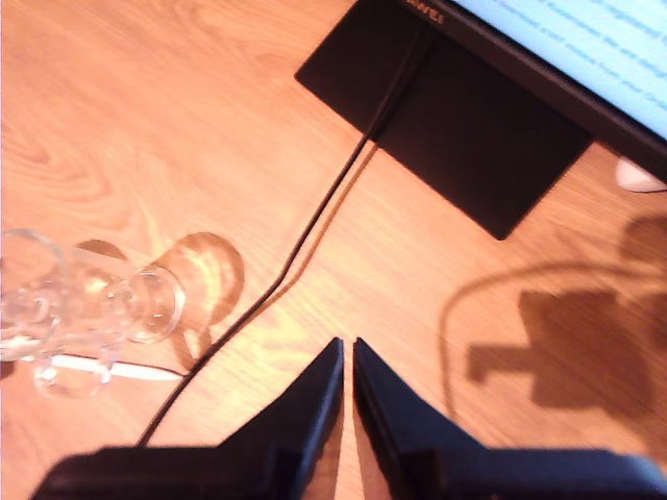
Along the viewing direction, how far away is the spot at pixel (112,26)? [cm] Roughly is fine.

Approximately 38 cm.

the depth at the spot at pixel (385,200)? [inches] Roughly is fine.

Close to 12 in.

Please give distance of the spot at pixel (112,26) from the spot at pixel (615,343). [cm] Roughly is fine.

43 cm

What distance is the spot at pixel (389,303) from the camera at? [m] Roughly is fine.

I'd estimate 0.30 m.

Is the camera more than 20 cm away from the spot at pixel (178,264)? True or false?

true

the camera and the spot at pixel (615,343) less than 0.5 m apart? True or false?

true

